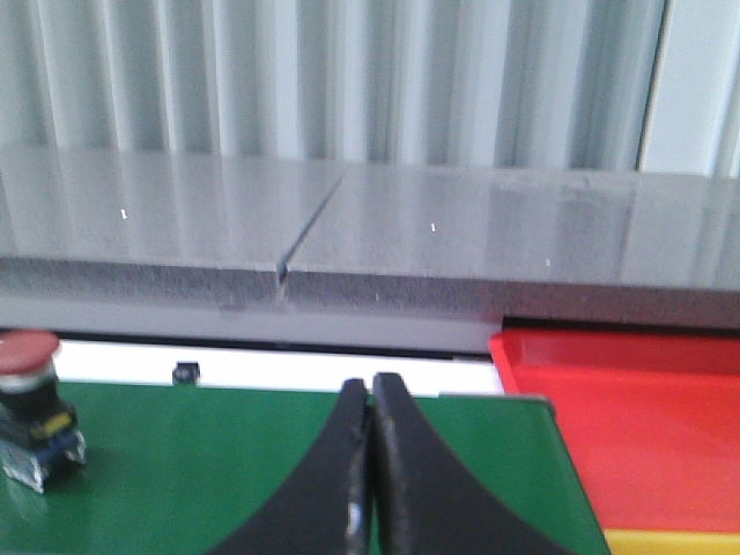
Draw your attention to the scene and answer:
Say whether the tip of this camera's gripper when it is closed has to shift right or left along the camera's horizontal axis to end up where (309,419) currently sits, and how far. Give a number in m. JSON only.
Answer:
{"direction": "left", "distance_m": 0.040}

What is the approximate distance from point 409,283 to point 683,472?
0.263 m

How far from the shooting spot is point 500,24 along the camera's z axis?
1007 mm

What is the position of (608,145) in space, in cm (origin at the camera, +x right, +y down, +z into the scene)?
(45.6, -22.4, 108.0)

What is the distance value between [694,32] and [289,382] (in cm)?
91.3

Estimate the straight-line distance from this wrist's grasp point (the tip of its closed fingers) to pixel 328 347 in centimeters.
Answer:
48.3

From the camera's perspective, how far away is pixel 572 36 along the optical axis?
100.9 cm

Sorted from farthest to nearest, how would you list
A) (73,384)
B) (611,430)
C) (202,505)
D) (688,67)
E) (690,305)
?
1. (688,67)
2. (690,305)
3. (611,430)
4. (73,384)
5. (202,505)

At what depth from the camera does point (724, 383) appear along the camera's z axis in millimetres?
541

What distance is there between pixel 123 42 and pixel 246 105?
25.9 cm

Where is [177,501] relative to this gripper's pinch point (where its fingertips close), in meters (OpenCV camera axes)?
(-0.102, 0.092, 0.183)

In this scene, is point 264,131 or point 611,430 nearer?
point 611,430

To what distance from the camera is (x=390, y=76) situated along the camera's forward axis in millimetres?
1085

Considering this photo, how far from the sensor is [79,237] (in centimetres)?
61.7

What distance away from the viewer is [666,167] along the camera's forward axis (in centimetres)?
105.5

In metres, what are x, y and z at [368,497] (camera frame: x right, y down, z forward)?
(0.000, 0.031, 0.076)

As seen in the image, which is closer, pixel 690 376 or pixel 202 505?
pixel 202 505

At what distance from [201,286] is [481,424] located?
31.4cm

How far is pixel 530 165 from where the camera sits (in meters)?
1.109

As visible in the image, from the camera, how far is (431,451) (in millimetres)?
82

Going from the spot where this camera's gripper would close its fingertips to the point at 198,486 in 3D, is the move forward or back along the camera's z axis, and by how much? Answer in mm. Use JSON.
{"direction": "forward", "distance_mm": 193}

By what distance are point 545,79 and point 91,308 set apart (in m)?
0.857

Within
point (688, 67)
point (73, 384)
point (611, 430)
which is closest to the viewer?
point (73, 384)

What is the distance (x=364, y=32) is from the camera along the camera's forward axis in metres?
1.038

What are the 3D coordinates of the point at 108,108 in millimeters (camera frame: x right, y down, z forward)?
(-521, -314, 1157)

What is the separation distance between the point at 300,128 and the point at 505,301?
681mm

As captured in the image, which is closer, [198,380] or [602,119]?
[198,380]
